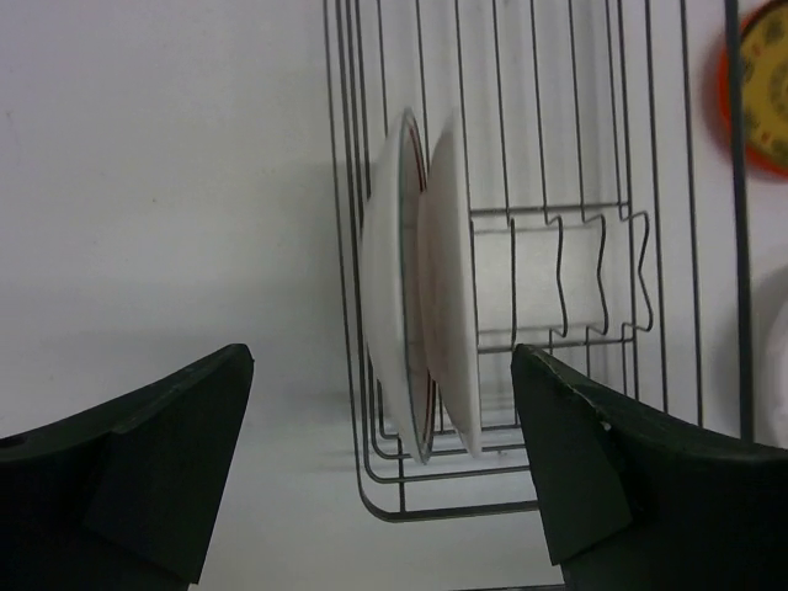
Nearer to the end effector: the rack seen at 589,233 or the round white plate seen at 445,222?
Out of the round white plate seen at 445,222 and the rack seen at 589,233, the TCP is closer to the round white plate.
